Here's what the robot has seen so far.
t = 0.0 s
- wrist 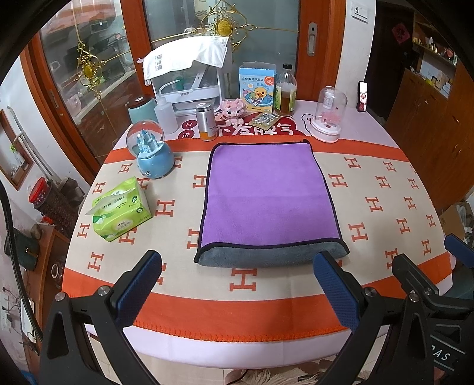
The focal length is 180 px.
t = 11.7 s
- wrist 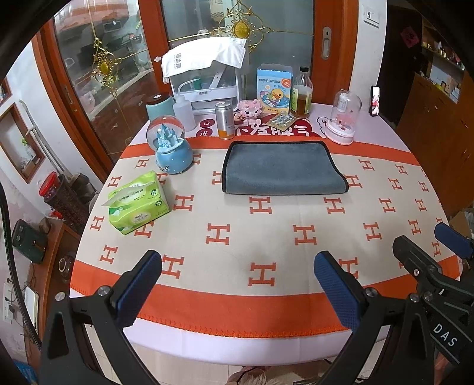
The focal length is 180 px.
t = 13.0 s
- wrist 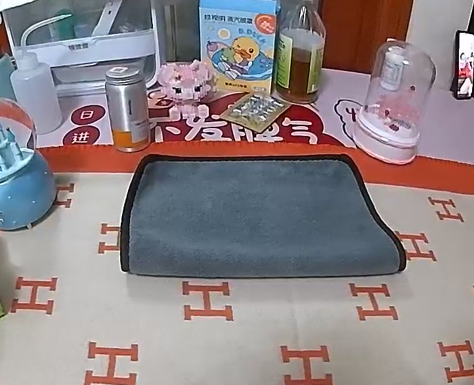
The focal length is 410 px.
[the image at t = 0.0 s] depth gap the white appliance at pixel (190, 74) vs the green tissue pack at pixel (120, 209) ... 18 centimeters
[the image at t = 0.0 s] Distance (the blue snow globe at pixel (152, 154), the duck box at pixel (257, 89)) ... 42 centimeters
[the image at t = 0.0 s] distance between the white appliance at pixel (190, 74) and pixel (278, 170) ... 46 centimeters
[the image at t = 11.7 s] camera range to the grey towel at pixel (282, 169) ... 44 centimeters
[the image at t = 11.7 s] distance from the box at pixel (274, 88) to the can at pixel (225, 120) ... 24 centimeters
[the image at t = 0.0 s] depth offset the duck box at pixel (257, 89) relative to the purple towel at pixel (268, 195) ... 15 centimeters
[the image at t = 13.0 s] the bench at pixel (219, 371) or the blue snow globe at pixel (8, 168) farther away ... The blue snow globe
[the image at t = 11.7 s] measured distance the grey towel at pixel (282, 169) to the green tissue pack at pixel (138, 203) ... 34 centimeters
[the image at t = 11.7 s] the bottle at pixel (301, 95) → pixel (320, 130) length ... 14 centimeters
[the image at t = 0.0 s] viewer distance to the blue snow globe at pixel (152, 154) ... 40 centimeters
